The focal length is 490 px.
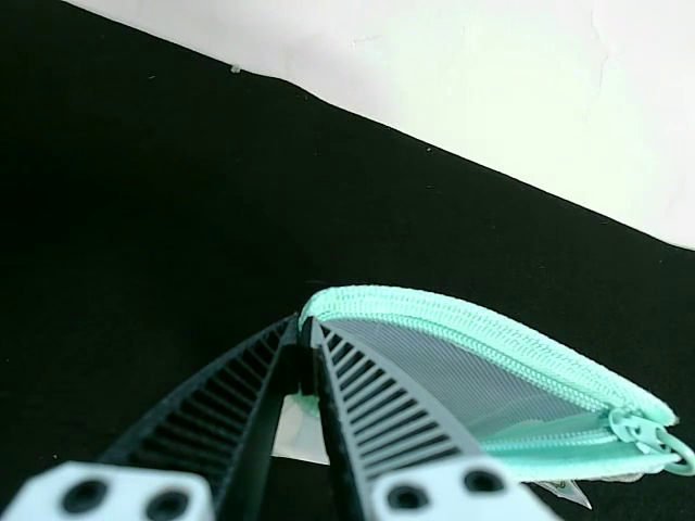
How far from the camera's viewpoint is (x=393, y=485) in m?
0.074

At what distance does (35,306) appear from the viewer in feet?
0.707

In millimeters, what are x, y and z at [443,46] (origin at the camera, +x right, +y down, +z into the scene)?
(52, -114, 263)

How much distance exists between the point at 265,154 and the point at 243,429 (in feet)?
0.553

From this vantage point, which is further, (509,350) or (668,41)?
(668,41)

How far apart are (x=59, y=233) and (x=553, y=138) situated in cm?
24.9

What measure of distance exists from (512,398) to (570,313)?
10.1 centimetres

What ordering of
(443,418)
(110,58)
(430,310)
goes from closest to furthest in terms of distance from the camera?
1. (443,418)
2. (430,310)
3. (110,58)

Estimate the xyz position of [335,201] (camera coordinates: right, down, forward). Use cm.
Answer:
(-0.5, -2.8, 24.0)

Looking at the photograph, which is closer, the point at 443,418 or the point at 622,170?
the point at 443,418

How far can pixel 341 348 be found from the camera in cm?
11.9

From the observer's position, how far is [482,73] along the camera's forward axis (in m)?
0.263

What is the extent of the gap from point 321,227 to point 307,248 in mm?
12

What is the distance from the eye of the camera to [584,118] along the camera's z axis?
0.267 metres

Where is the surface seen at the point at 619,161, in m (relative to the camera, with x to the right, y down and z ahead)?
(0.148, -0.053, 0.266)

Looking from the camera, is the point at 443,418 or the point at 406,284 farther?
the point at 406,284

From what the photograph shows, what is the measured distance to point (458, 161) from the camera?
25.3 cm

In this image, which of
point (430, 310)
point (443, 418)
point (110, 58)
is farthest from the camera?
point (110, 58)

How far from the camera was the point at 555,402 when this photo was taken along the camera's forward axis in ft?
0.547

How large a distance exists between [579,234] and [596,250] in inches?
0.47

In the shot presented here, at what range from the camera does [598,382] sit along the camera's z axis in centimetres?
16.5

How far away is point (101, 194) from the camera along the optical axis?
22.5cm

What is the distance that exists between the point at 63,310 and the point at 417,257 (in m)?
0.163
